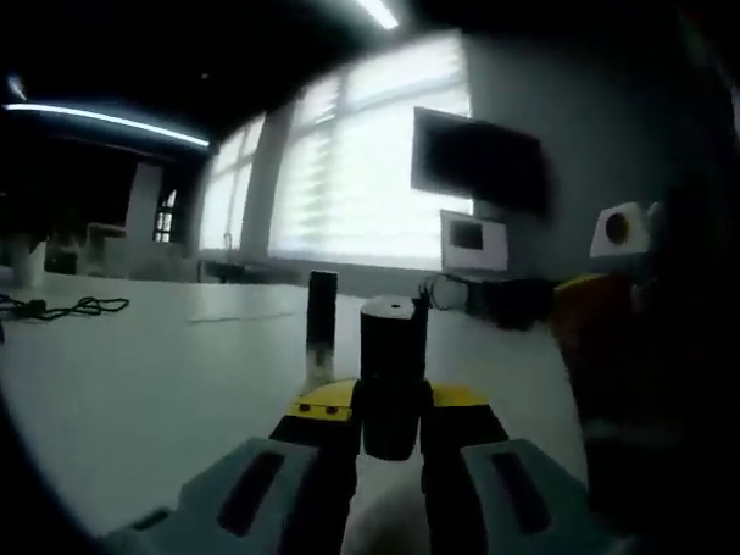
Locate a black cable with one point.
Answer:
(37, 309)

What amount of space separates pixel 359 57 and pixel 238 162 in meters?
1.98

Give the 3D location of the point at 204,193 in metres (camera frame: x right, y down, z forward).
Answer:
(-2.775, -1.367, 3.497)

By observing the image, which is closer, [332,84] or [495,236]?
[495,236]

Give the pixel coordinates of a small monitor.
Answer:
(473, 240)

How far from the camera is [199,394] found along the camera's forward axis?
0.20 metres

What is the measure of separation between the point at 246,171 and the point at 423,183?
2.53m

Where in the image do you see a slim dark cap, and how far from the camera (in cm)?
[322,327], 26.6 cm

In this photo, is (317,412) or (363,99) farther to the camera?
(363,99)

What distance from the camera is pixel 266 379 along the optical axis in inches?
10.30

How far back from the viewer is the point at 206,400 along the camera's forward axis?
0.19 meters

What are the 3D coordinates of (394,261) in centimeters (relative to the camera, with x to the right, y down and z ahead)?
(13.8, -9.0, 146.0)

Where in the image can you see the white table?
(139, 390)

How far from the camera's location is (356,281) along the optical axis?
161.5cm

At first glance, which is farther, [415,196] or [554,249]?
[415,196]

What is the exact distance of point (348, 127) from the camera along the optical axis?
1.71 m

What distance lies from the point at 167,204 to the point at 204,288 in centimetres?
491.9

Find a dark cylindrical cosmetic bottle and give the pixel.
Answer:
(391,375)

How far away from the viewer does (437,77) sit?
128.2 cm

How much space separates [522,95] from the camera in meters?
0.96

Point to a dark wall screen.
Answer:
[477,162]

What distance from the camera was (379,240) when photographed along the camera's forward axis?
152.2 centimetres

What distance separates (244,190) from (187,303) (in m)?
2.47
